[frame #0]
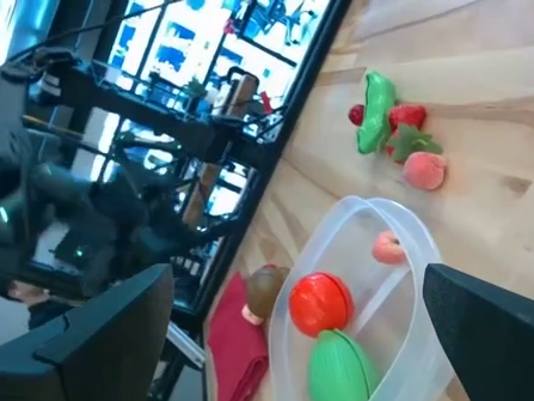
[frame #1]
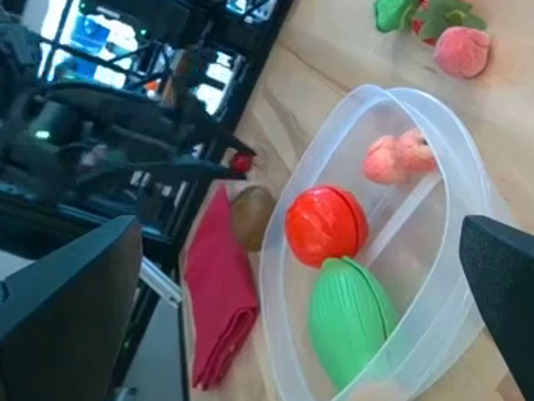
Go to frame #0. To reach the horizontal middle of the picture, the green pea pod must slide left.
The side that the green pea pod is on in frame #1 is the right.
